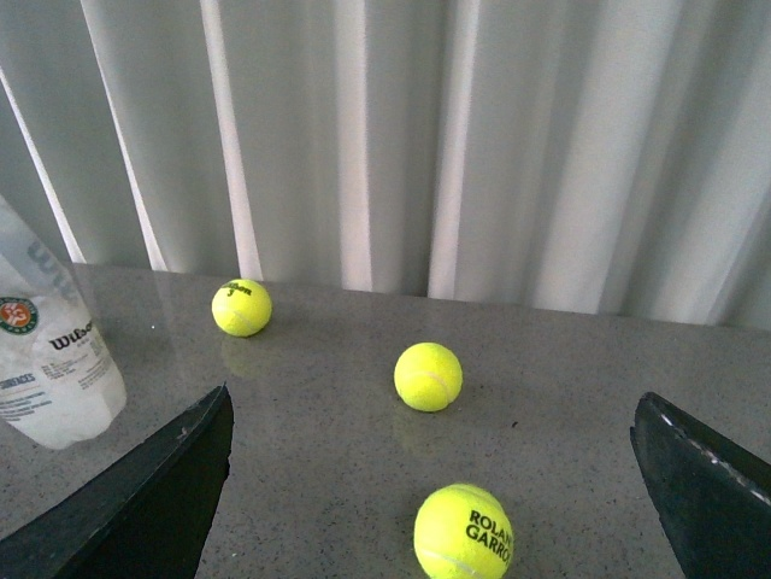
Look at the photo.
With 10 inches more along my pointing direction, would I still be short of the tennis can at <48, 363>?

nope

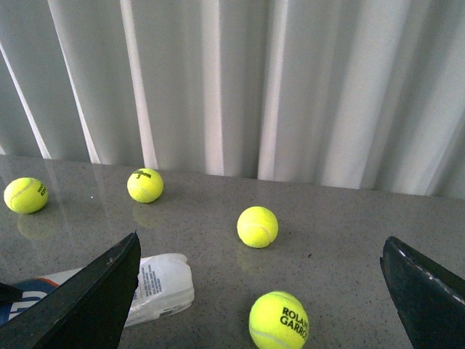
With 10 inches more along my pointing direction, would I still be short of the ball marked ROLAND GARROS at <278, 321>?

nope

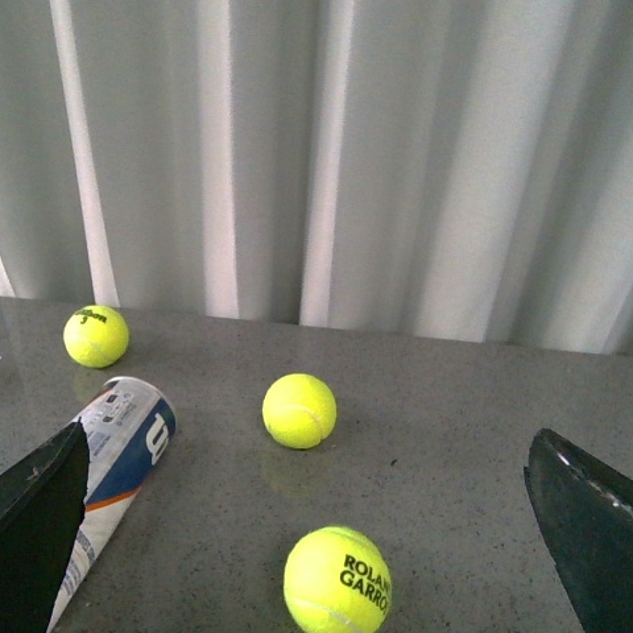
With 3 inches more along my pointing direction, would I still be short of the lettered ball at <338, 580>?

yep

